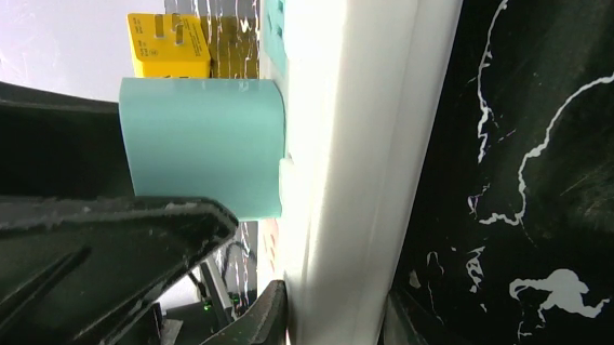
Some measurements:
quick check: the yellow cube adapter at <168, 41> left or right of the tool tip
left
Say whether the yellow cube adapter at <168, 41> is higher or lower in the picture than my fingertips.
higher
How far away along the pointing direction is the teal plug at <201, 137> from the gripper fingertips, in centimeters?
1.6 centimeters
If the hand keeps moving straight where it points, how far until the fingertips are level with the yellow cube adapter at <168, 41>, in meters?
0.270 meters
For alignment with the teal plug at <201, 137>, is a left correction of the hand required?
yes
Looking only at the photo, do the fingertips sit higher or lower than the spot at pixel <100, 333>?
higher
